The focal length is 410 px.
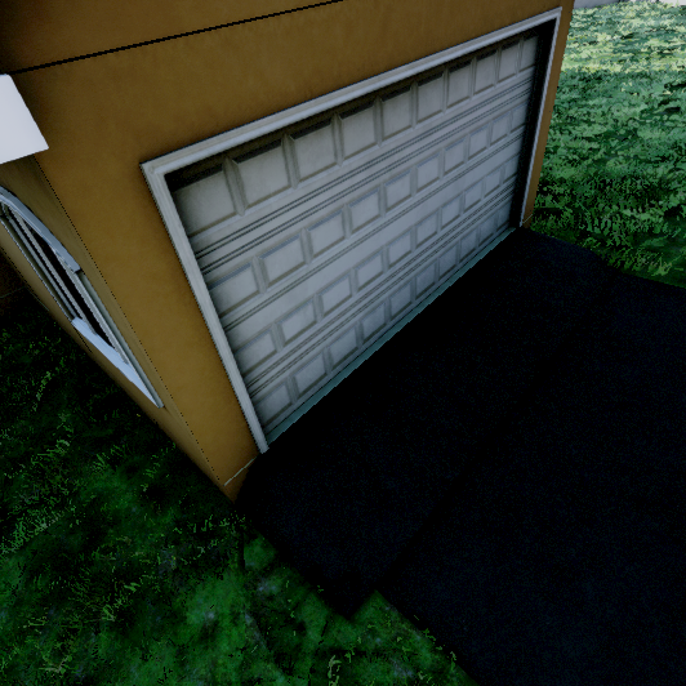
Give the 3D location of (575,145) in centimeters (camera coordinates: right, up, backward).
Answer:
(508, 435, -950)

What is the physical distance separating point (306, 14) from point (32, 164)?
1.78 metres

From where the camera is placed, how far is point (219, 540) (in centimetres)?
354

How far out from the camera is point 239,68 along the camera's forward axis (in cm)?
231

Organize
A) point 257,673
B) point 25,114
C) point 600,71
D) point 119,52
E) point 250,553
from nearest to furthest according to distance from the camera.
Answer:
point 25,114 < point 119,52 < point 257,673 < point 250,553 < point 600,71

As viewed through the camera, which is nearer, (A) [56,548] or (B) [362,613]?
(B) [362,613]

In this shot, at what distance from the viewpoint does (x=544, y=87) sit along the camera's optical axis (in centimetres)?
520

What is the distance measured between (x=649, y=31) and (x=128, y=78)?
83.7ft

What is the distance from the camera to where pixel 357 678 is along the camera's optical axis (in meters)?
2.76

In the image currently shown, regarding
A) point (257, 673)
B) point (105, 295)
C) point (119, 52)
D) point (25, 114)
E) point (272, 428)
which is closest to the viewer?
point (25, 114)

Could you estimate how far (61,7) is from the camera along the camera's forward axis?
166 centimetres

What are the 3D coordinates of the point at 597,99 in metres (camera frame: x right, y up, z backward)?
(6.84, 6.58, -11.76)

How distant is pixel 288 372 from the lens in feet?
12.4

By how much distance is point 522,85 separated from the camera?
5.08 meters

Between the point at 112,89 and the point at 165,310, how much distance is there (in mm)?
1145

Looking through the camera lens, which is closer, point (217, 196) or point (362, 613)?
point (217, 196)

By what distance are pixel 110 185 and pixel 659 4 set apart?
33415 mm

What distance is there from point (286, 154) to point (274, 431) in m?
2.40

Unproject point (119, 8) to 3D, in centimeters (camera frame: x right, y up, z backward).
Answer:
(-99, 147, -181)

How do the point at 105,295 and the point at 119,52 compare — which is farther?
the point at 105,295

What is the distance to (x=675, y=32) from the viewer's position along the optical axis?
18.0 meters

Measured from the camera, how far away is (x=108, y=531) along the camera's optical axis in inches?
144

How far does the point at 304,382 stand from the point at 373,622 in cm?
206
